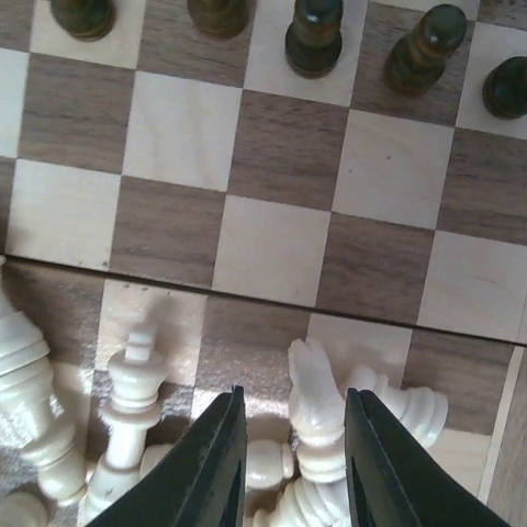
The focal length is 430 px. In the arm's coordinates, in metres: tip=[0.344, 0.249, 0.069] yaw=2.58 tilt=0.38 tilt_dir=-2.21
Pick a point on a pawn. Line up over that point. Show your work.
Pawn: at (415, 65)
Where the gripper would land: (293, 385)
Offset right in the picture ≈ 0.031 m
Offset up in the picture ≈ 0.082 m
Picture right, in the arm's axes = (cos(yaw), sin(yaw)) = (cos(2.58), sin(2.58)) = (-0.846, 0.533)
Picture up, in the arm's axes = (-sin(yaw), cos(yaw)) = (-0.533, -0.846)
Move = offset right × picture right + offset up × picture up = 0.031 × (-0.846, 0.533) + 0.082 × (-0.533, -0.846) = (-0.070, -0.053) m
New position = tip + move = (0.344, 0.249) + (-0.070, -0.053) = (0.274, 0.196) m
Length of the move = √((-0.070)² + (-0.053)²) = 0.088 m
Already lined up (within 0.02 m)? 0.088 ≥ 0.02, so no
